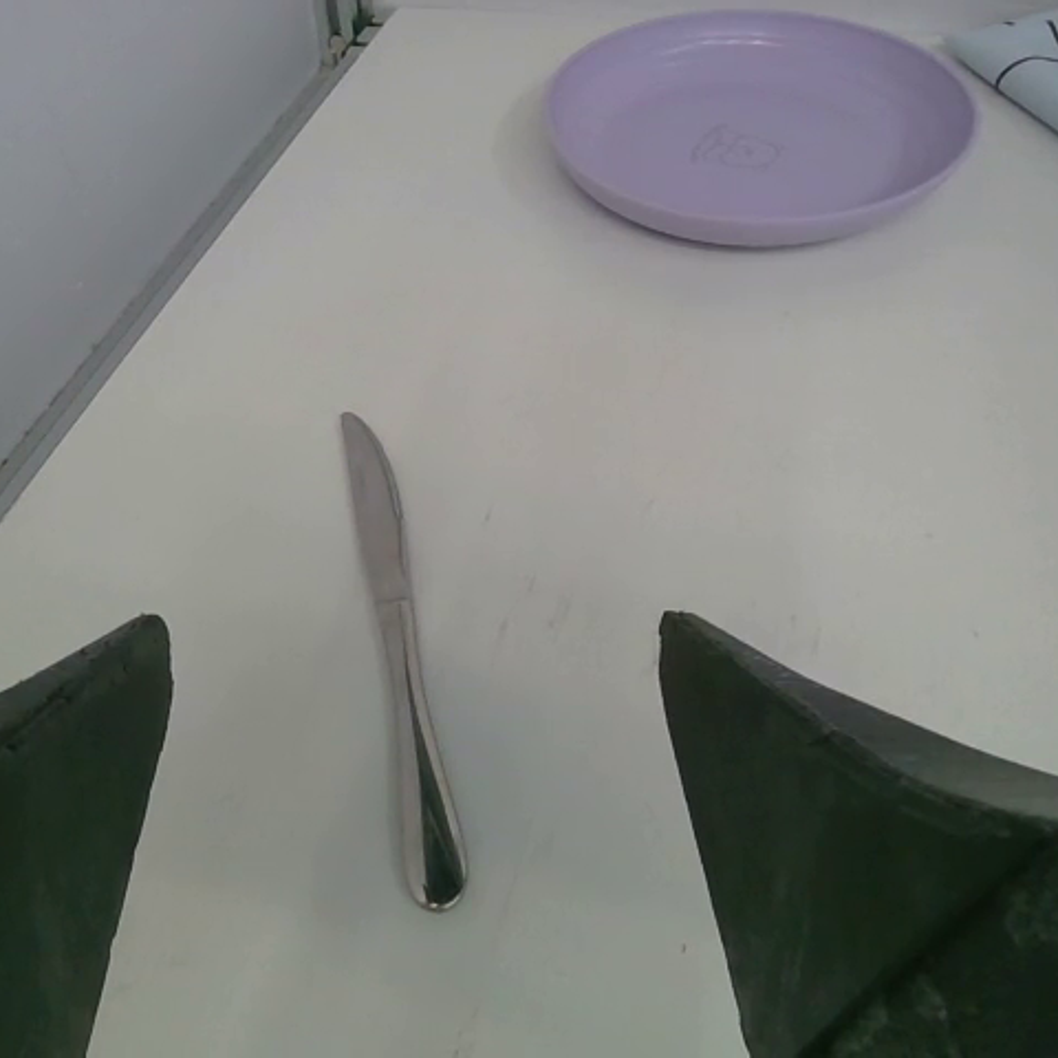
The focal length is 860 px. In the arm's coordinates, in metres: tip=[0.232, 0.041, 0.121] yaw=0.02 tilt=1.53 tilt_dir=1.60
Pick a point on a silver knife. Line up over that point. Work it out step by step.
Silver knife: at (435, 860)
Spot straight below the gripper: (456, 842)
Gap right in the picture ≈ -0.006 m
Gap up in the picture ≈ -0.005 m
Picture right, in the arm's axes = (cos(yaw), sin(yaw)) = (cos(0.02), sin(0.02)) = (1.000, 0.020)
Picture up, in the arm's axes = (-sin(yaw), cos(yaw)) = (-0.020, 1.000)
Move = gap right · picture right + gap up · picture up = -0.006 · (1.000, 0.020) + (-0.005) · (-0.020, 1.000) = (-0.006, -0.005) m
Target = tip + move = (0.232, 0.041) + (-0.006, -0.005) = (0.226, 0.036) m
Length of the move = √((-0.006)² + (-0.005)²) = 0.008 m
Lined up to begin with (within 0.02 m)? 0.008 < 0.02, so yes
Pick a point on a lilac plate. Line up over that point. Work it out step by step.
Lilac plate: at (735, 126)
Spot straight below the gripper: (456, 842)
Gap right in the picture ≈ 0.153 m
Gap up in the picture ≈ 0.353 m
Picture right, in the arm's axes = (cos(yaw), sin(yaw)) = (cos(0.02), sin(0.02)) = (1.000, 0.020)
Picture up, in the arm's axes = (-sin(yaw), cos(yaw)) = (-0.020, 1.000)
Move = gap right · picture right + gap up · picture up = 0.153 · (1.000, 0.020) + 0.353 · (-0.020, 1.000) = (0.146, 0.356) m
Target = tip + move = (0.232, 0.041) + (0.146, 0.356) = (0.378, 0.397) m
Length of the move = √(0.146² + 0.356²) = 0.385 m
Lined up to begin with (within 0.02 m)? 0.385 ≥ 0.02, so no
